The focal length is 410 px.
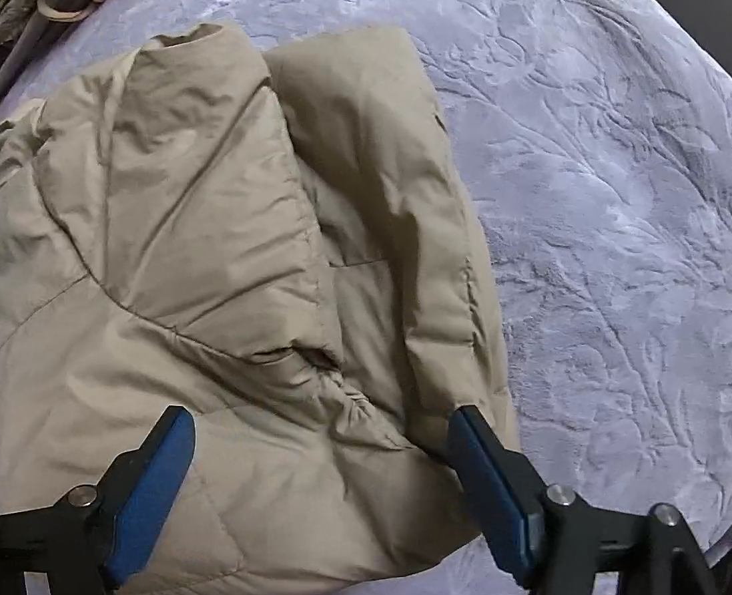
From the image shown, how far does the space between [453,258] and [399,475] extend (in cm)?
7.7

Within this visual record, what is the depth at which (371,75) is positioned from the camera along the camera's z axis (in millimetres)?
161

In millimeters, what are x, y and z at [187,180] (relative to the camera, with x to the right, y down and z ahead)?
(-68, -46, 144)

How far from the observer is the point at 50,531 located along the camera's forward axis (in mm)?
51

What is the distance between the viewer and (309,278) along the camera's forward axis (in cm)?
14.0

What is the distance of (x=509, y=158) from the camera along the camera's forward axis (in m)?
0.24

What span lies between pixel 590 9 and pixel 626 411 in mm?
304

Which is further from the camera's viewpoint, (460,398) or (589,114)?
(589,114)

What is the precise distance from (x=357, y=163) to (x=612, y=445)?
188 mm

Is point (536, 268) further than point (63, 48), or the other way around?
point (63, 48)

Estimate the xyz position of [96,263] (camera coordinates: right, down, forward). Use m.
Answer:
(-0.108, -0.014, 0.139)

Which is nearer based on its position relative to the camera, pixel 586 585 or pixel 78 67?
pixel 586 585

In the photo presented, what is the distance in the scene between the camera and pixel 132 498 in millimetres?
67

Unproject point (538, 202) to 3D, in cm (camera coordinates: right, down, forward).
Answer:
(10.5, -5.7, 22.7)

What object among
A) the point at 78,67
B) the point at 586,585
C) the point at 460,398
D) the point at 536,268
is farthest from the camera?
the point at 78,67

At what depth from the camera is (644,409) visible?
0.18 meters

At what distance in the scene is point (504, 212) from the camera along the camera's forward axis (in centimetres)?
22.9

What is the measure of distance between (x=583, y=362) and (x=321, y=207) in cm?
15.5

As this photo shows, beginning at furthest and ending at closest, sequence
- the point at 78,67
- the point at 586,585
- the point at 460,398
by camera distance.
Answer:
the point at 78,67 > the point at 460,398 > the point at 586,585

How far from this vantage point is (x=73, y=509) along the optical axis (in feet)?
0.19

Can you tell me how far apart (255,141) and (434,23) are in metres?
0.21

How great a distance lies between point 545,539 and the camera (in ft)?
0.22

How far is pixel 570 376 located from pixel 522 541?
0.488ft
